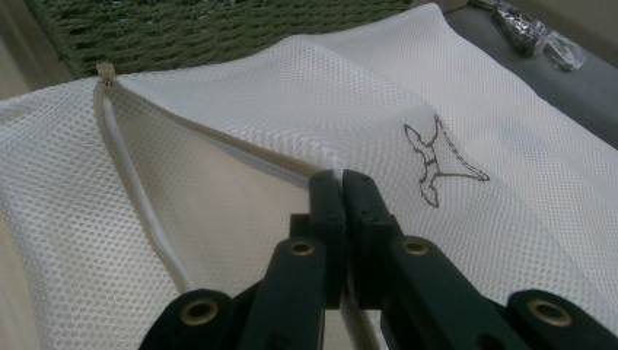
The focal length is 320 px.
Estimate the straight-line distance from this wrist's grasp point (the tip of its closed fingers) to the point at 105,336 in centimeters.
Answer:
12.1

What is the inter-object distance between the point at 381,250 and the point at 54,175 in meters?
0.18

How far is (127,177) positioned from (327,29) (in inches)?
10.45

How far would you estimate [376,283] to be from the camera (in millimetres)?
76

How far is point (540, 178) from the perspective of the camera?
0.978 feet

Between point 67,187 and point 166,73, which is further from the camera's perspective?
point 166,73

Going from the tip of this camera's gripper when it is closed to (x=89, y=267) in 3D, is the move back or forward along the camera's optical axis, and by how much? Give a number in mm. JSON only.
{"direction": "forward", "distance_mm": 42}

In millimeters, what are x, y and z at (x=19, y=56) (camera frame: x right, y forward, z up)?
(-246, 269, 101)

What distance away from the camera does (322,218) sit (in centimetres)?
7.9

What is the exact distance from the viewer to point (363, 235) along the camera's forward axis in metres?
0.08

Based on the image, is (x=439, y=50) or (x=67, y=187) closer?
(x=67, y=187)

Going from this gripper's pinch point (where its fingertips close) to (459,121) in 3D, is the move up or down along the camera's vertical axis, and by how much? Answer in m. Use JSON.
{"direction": "up", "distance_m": 0.061}

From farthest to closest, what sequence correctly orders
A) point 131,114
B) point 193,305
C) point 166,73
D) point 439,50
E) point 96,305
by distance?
1. point 439,50
2. point 166,73
3. point 131,114
4. point 96,305
5. point 193,305

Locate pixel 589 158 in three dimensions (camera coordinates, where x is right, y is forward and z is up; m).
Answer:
(0.289, 0.324, 0.017)

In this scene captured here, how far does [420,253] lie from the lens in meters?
0.07

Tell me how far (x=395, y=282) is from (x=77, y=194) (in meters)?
0.18

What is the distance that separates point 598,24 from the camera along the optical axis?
1.27m

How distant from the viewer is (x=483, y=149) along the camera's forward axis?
1.005 feet

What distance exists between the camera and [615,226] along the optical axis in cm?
28.0

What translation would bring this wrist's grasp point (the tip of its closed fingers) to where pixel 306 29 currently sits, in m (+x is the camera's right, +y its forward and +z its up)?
(-0.011, 0.220, 0.159)

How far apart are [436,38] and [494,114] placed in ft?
0.42

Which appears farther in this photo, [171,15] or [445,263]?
[171,15]

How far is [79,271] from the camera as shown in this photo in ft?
0.49

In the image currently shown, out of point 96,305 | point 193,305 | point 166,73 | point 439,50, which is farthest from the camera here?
point 439,50

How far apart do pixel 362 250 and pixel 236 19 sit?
25.6 centimetres

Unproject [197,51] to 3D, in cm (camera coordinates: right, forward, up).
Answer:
(-9.2, 26.2, 10.2)
